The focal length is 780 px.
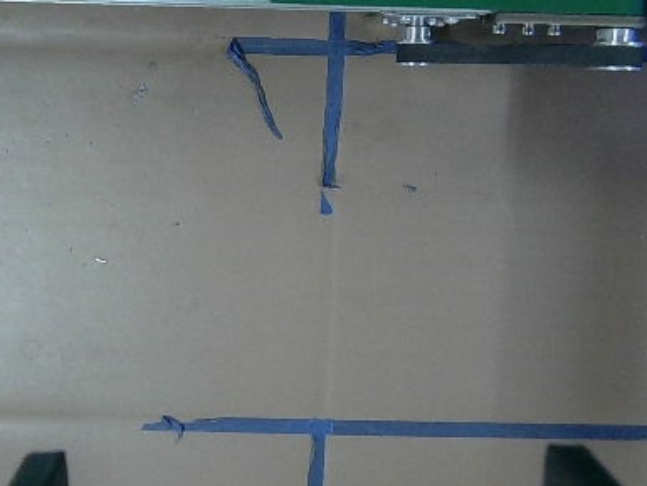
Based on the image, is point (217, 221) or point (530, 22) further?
point (217, 221)

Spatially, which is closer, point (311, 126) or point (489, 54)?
point (489, 54)

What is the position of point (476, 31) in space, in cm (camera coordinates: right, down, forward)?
(8.1, -11.3, 41.9)

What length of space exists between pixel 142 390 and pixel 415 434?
0.177 meters

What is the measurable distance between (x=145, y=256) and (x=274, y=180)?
0.093 meters

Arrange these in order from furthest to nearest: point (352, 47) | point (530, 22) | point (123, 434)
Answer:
point (123, 434), point (352, 47), point (530, 22)

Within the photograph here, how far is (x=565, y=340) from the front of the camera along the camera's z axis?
1.701ft

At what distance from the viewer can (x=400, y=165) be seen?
19.09 inches

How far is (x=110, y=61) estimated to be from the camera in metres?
0.453

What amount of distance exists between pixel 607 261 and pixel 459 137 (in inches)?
4.84

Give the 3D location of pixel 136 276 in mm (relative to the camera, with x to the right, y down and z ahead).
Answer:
(-116, 21, 481)

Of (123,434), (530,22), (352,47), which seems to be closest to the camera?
(530,22)

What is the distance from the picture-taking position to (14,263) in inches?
18.55

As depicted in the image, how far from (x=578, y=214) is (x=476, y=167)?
2.80 inches

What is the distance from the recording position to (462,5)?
0.398 m

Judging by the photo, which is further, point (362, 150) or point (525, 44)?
point (362, 150)

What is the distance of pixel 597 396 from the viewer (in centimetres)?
52.8

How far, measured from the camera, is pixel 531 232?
502 mm

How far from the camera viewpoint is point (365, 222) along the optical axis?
490 mm

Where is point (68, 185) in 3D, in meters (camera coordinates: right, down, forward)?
(-0.156, -0.035, 0.465)

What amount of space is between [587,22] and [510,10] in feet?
0.129

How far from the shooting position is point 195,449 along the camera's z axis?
19.96 inches

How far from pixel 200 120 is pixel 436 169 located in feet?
0.483
